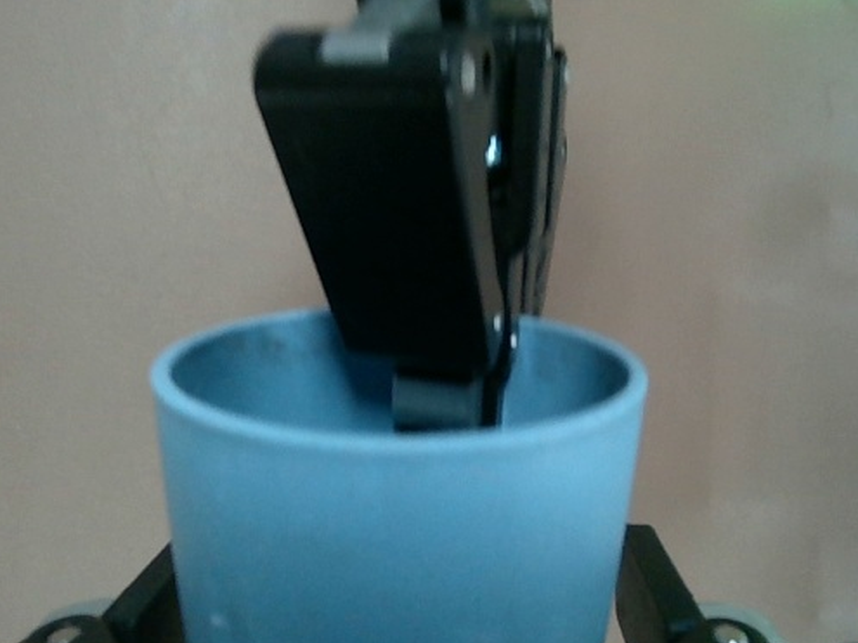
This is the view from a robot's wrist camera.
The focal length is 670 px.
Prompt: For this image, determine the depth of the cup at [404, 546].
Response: Maybe 0.084 m.

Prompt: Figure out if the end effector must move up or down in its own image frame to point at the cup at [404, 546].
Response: That's a move up.

